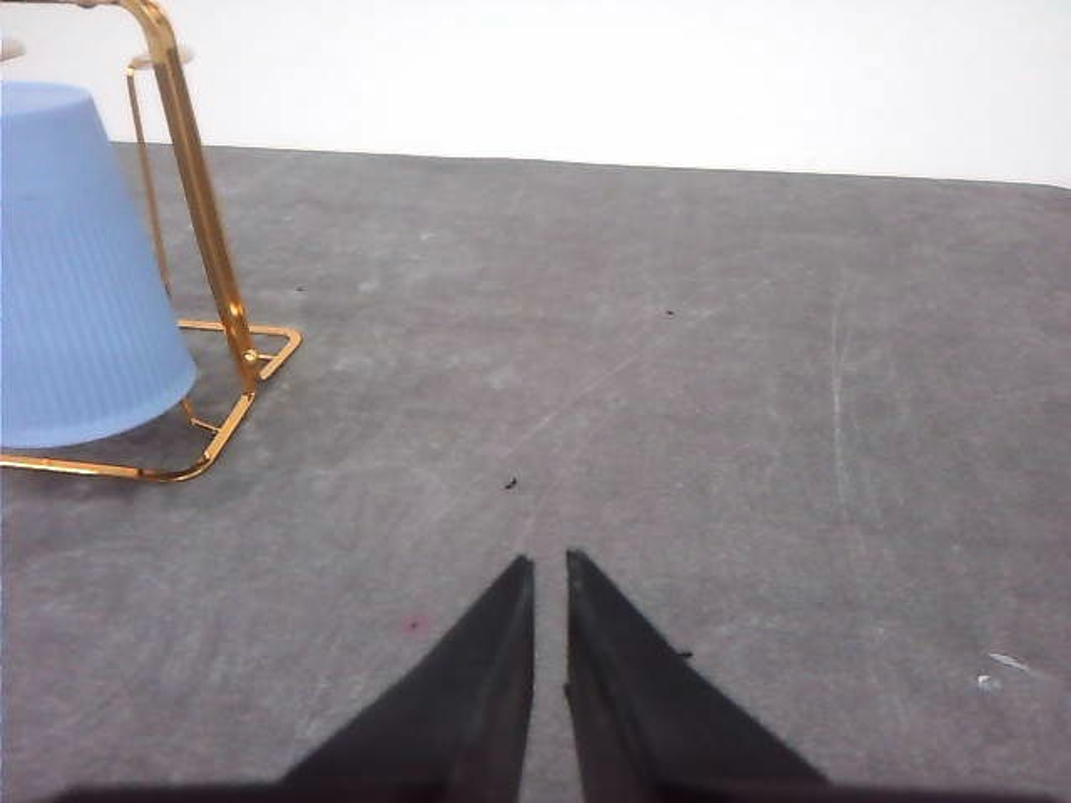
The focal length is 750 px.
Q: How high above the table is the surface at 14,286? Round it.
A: 10 centimeters
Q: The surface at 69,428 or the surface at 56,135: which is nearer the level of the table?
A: The surface at 69,428
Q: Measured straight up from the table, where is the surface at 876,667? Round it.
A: 0 centimeters
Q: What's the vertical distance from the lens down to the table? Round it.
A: 21 centimeters
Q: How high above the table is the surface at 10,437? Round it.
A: 5 centimeters
